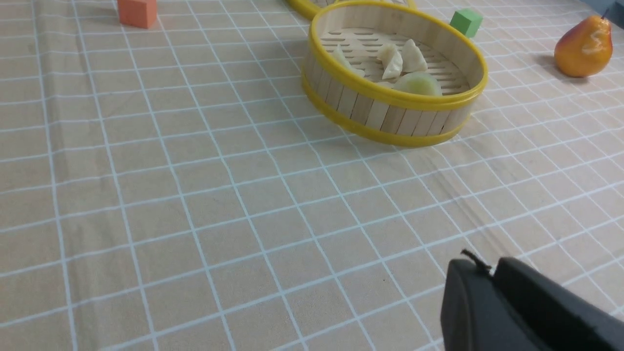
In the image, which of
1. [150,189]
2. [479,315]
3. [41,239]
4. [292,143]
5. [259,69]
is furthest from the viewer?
[259,69]

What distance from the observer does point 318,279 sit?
364mm

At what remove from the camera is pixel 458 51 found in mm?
575

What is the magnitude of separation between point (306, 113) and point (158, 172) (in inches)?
7.43

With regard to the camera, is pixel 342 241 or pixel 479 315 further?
pixel 342 241

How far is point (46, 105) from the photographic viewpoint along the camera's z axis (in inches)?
16.98

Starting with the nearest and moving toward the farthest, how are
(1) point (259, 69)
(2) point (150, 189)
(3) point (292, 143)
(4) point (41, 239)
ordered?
(4) point (41, 239) < (2) point (150, 189) < (3) point (292, 143) < (1) point (259, 69)

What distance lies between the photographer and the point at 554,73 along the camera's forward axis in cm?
75.2

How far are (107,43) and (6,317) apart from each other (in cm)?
34.5

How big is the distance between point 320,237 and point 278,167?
0.091 m

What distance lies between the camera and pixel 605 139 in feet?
2.081

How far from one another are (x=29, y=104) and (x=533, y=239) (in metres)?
0.520

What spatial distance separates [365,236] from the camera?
0.408 m

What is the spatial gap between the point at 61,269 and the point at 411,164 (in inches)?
13.76

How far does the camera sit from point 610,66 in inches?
32.53

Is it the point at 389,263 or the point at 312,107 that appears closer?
the point at 389,263

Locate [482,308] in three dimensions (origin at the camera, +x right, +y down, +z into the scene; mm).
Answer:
(35, 26, 92)

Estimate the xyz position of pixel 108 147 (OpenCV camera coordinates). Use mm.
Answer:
(-193, -32, 413)

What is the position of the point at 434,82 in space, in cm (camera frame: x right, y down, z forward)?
(13.8, -11.5, 51.1)

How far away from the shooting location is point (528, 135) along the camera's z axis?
594 millimetres

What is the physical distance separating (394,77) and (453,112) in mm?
92

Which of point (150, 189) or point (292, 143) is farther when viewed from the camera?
point (292, 143)

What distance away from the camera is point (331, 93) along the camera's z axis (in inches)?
19.45
